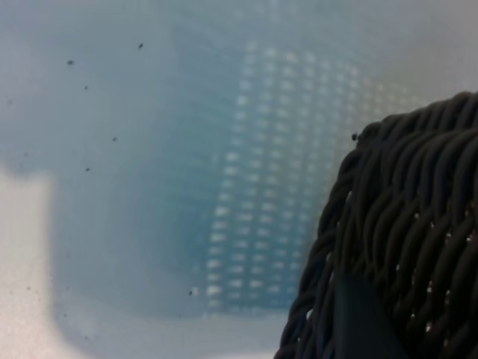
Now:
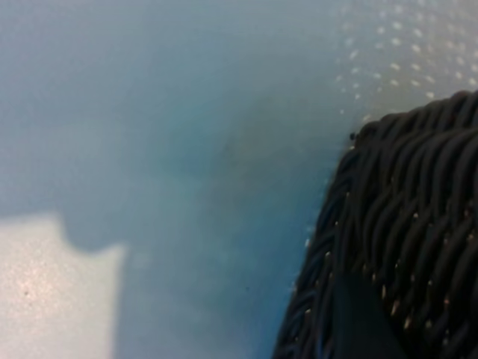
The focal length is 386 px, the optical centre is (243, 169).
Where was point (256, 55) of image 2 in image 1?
out of view
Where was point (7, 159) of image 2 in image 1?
out of view
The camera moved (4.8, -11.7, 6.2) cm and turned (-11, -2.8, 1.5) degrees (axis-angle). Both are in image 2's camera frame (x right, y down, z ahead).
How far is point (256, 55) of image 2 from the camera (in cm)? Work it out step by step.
Same point in image 1: out of view, so can't triangulate
Depth by eye ≈ 13.7 cm
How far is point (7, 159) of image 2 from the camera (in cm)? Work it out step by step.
Same point in image 1: out of view, so can't triangulate
Depth by eye ≈ 10.7 cm
